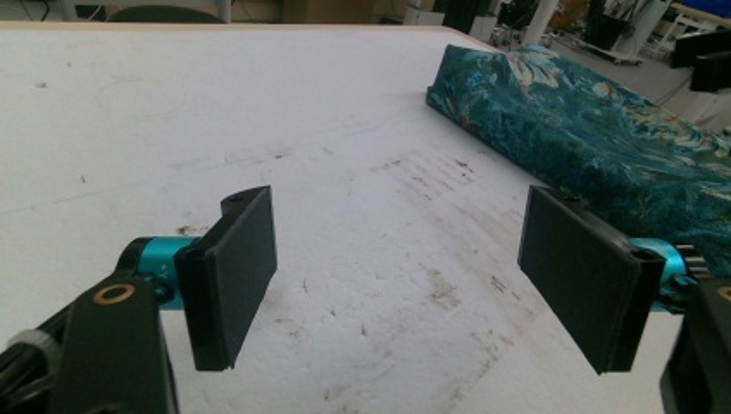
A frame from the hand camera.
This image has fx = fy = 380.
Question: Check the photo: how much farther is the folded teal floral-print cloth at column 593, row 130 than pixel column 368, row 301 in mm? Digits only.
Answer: 115

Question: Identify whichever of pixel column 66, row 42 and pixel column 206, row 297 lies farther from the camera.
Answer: pixel column 66, row 42

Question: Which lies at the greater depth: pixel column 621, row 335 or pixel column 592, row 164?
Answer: pixel column 592, row 164

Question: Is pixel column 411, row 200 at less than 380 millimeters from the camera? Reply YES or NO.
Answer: YES

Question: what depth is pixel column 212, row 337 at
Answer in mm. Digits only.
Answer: 73

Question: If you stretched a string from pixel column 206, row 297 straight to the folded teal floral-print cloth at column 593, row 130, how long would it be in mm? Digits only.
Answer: 291

